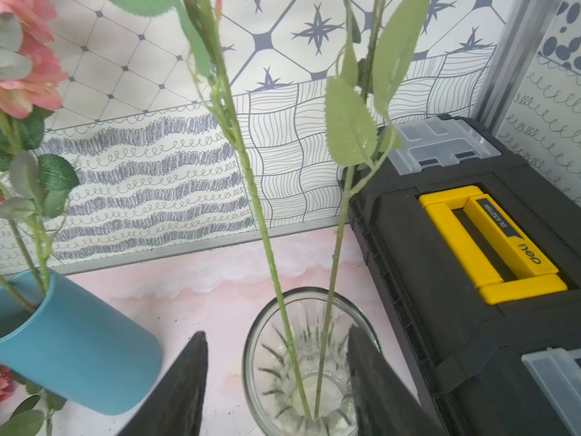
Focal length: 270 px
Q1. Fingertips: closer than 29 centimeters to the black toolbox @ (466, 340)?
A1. yes

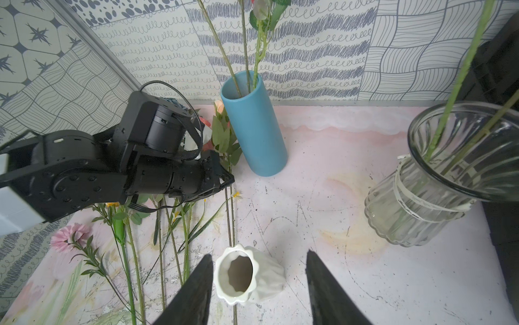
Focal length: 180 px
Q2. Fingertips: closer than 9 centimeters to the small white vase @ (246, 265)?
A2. no

